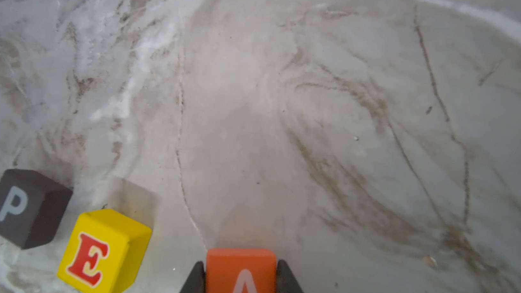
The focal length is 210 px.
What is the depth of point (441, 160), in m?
0.098
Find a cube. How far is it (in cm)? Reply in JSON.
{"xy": [108, 241], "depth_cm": 9.5}
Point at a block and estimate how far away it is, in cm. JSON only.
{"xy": [25, 210], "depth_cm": 10.7}
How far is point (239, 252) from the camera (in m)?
0.093
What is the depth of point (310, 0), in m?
0.117
